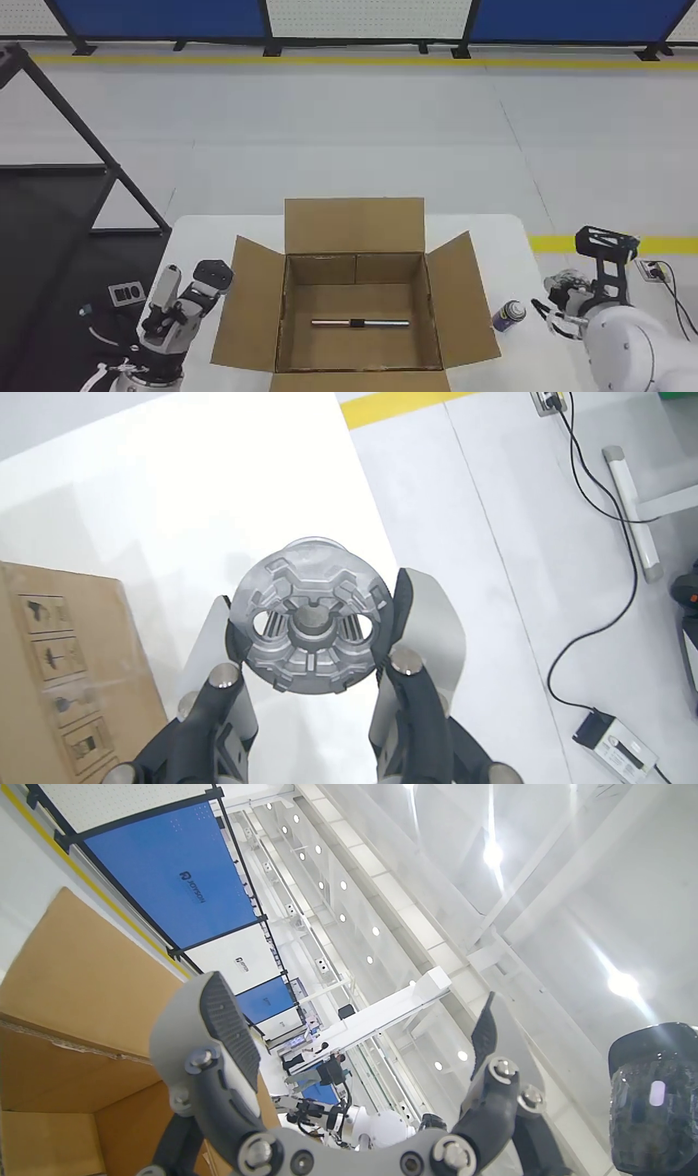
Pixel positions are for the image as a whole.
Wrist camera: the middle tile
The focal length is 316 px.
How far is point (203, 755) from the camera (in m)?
0.069
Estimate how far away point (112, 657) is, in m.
0.308
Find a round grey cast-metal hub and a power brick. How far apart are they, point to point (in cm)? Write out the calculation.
Round grey cast-metal hub: pixel (312, 628), depth ≈ 11.4 cm
Power brick: pixel (618, 748), depth ≈ 88.4 cm
Difference in the image plane ≈ 102.1 cm
Depth difference = 88.4 − 11.4 = 77.0 cm
Distance = √(difference in the image plane² + depth difference²) = √(102.1² + 77.0²) = 127.9 cm
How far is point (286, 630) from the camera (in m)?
0.114
